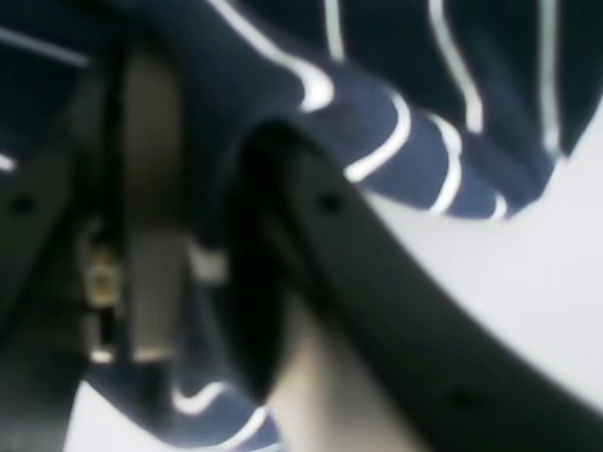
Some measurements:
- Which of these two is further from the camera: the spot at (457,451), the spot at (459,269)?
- The spot at (459,269).
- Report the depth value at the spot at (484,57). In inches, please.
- 6.7 inches.
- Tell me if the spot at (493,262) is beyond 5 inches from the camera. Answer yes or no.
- Yes.
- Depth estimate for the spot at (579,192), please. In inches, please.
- 8.5 inches.
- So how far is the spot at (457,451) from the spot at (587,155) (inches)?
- 6.7 inches.
